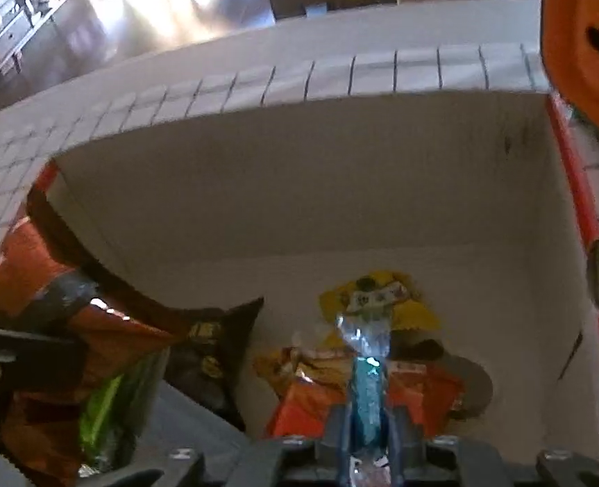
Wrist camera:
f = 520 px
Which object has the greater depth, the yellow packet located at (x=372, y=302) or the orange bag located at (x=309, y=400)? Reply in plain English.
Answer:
The more distant is the yellow packet.
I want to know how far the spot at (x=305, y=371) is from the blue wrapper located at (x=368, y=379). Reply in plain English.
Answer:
Roughly 8 centimetres in a straight line.
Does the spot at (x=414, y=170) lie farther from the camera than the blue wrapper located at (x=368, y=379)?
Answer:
yep
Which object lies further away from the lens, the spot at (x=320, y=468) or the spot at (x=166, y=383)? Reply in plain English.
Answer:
The spot at (x=166, y=383) is more distant.
